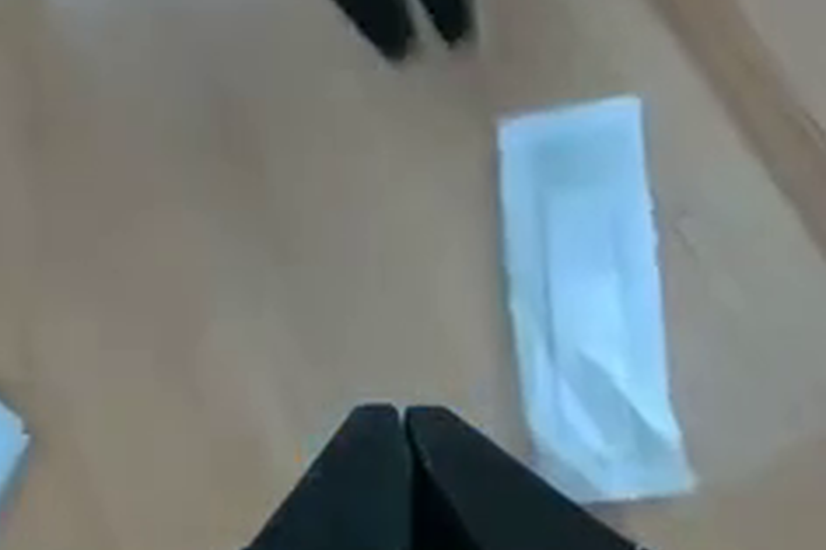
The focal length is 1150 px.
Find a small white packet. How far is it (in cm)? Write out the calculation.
Position in the image: (575, 155)
Endpoints: (559, 110), (617, 498)
Apparent span = sqrt((617 - 559)^2 + (498 - 110)^2) = 392 px
Physical span: about 6.0 cm
Depth = focal length * physical span / apparent span = 1150 * 6.0 / 392 = 17.6 cm
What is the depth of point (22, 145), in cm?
21.2
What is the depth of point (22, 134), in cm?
21.2
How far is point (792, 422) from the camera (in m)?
0.159
